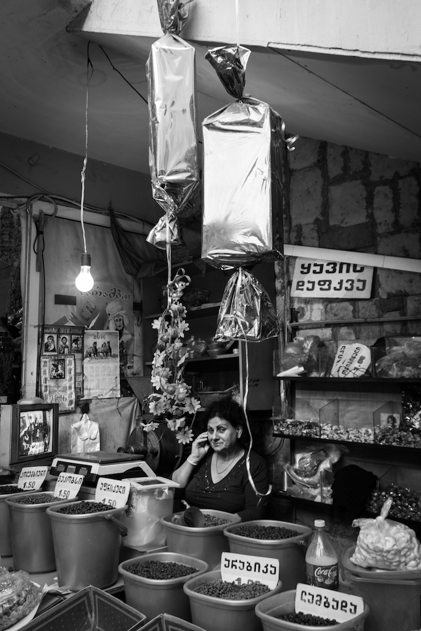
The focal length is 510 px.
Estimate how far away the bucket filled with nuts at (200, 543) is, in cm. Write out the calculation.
Opposite edges: (160, 521), (239, 521)
Actual span: about 25.6 cm
Span in the image = 239 - 160 = 79 px
Distance from the camera = focal length * actual span / span in the image = 510 * 25.6 / 79 = 165.3 cm
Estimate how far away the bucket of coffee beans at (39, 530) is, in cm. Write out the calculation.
Opposite edges: (40, 492), (40, 573)
Actual span: about 30.0 cm
Span in the image = 573 - 492 = 81 px
Distance from the camera = focal length * actual span / span in the image = 510 * 30.0 / 81 = 188.9 cm
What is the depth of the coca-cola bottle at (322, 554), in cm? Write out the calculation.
Opposite edges: (320, 519), (322, 588)
Actual span: about 18.4 cm
Span in the image = sqrt((322 - 320)^2 + (588 - 519)^2) = 69 px
Distance from the camera = focal length * actual span / span in the image = 510 * 18.4 / 69 = 136.0 cm
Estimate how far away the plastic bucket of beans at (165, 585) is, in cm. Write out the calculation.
Opposite edges: (118, 568), (207, 568)
Actual span: about 24.6 cm
Span in the image = 207 - 118 = 89 px
Distance from the camera = focal length * actual span / span in the image = 510 * 24.6 / 89 = 141.0 cm
